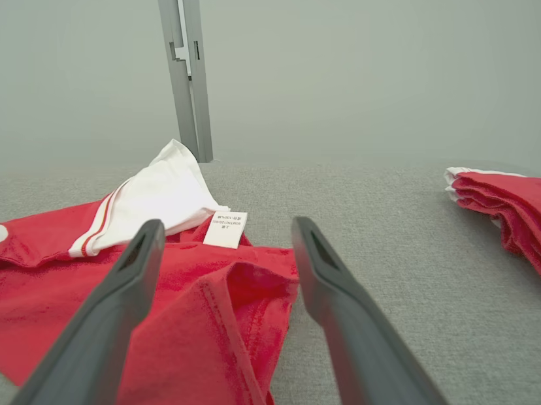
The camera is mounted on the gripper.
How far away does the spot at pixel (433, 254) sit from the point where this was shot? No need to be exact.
The spot at pixel (433, 254) appears at a camera distance of 29 centimeters.

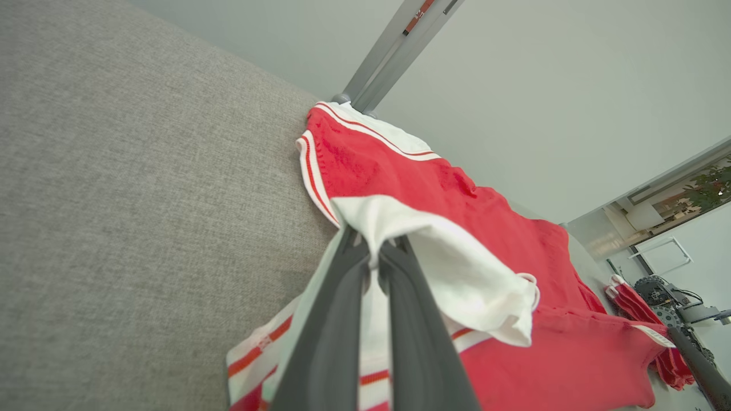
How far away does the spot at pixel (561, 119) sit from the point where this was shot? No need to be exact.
The spot at pixel (561, 119) appears at a camera distance of 68 centimeters.

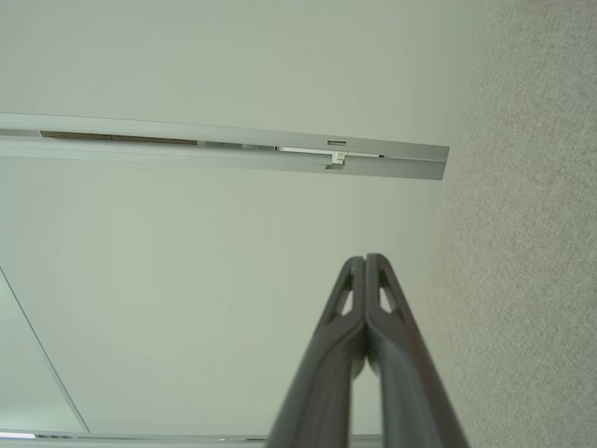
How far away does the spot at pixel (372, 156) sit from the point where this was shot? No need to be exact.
The spot at pixel (372, 156) appears at a camera distance of 75 centimeters.

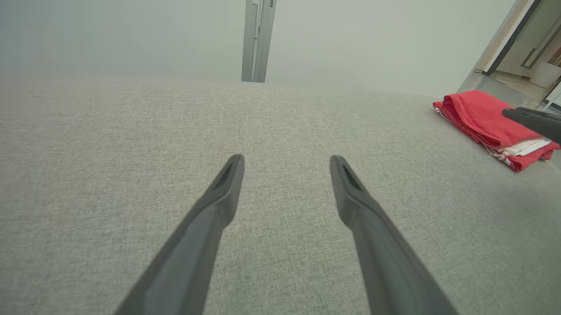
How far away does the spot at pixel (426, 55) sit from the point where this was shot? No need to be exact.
The spot at pixel (426, 55) appears at a camera distance of 84 centimeters.

